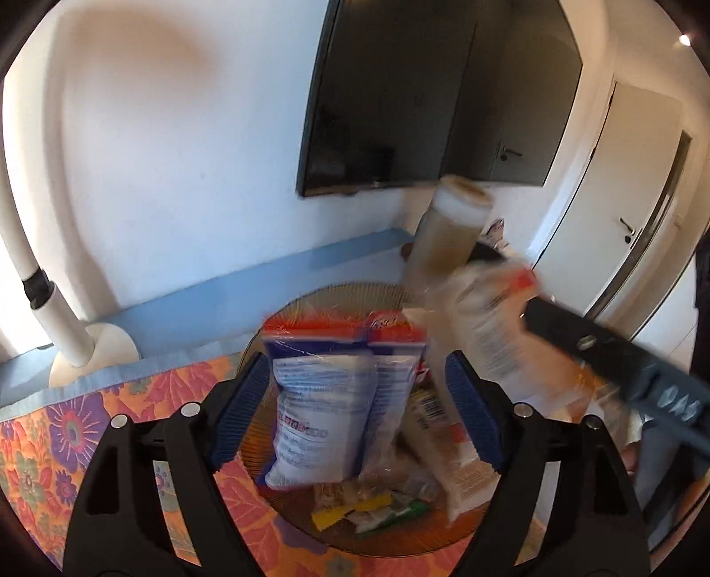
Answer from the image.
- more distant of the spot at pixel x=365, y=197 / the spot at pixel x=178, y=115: The spot at pixel x=365, y=197.
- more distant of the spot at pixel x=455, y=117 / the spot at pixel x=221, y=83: The spot at pixel x=455, y=117.
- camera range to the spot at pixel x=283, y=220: 38.2 centimeters.
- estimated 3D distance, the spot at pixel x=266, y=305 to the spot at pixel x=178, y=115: 26.0 centimeters.
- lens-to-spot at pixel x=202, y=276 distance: 34.8 centimeters.
